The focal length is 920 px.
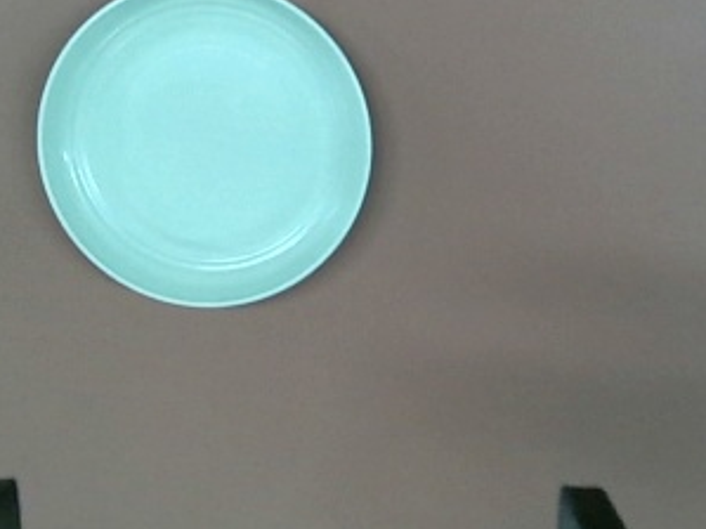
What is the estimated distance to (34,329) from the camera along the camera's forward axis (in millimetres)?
599

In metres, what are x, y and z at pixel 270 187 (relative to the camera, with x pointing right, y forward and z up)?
(-0.051, 0.569, 0.048)

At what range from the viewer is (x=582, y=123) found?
565mm

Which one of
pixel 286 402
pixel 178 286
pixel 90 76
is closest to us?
pixel 90 76

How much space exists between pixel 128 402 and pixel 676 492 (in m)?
0.374

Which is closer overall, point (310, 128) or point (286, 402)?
point (310, 128)

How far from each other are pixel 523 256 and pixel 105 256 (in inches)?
10.34

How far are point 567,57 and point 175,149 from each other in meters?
0.249

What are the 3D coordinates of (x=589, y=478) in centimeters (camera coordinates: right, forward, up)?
(16.0, 63.2, -14.3)

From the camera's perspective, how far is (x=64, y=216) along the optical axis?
556 mm

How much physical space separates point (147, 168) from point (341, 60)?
139 mm

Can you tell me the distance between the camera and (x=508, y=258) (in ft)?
1.932

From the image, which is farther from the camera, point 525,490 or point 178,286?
point 525,490

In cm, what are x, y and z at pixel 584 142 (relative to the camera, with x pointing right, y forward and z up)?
(14.5, 56.9, 7.7)

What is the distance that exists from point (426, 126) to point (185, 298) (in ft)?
0.605

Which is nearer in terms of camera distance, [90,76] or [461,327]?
[90,76]

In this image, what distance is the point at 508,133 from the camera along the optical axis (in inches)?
22.31

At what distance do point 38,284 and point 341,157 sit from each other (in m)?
0.212

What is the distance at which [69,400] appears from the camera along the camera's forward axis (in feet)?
2.011

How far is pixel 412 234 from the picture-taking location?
58.4 cm

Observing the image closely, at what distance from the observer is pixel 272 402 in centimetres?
61.5

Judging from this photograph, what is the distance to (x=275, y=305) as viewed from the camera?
59.6 centimetres

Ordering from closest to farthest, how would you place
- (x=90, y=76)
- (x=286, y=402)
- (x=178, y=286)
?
1. (x=90, y=76)
2. (x=178, y=286)
3. (x=286, y=402)
